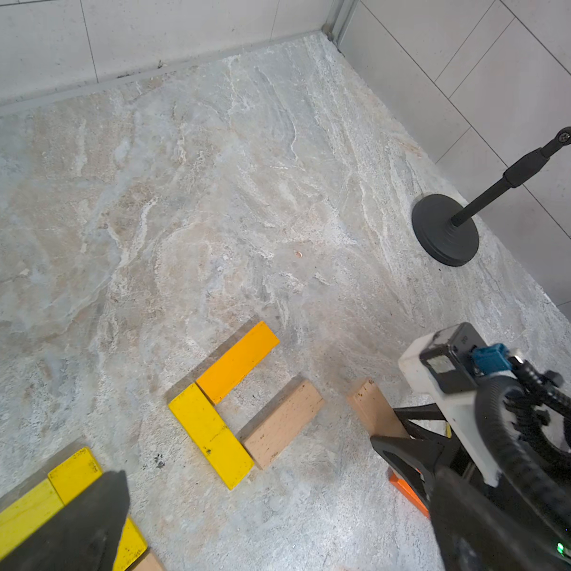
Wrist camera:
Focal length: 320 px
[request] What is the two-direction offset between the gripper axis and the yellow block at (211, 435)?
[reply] 6.0 centimeters left and 14.1 centimeters down
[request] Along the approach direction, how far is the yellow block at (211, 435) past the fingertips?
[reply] 14.1 centimeters
